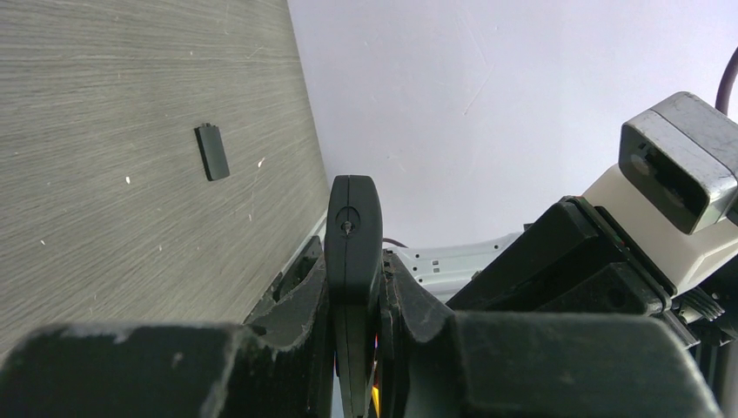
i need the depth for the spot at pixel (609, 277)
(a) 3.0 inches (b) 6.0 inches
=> (b) 6.0 inches
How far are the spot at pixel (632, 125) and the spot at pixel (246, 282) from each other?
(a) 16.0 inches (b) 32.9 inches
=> (a) 16.0 inches
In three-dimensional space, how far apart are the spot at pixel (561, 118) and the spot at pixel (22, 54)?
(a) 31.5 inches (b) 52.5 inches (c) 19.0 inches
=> (a) 31.5 inches
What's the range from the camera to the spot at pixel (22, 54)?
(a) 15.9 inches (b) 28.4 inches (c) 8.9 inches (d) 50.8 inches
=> (c) 8.9 inches
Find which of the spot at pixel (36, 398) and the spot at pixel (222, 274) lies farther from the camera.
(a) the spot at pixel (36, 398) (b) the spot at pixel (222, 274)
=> (b) the spot at pixel (222, 274)
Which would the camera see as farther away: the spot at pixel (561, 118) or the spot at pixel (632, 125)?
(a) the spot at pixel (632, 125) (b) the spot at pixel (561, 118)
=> (b) the spot at pixel (561, 118)
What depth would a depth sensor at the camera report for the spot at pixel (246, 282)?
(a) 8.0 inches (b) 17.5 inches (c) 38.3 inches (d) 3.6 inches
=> (b) 17.5 inches
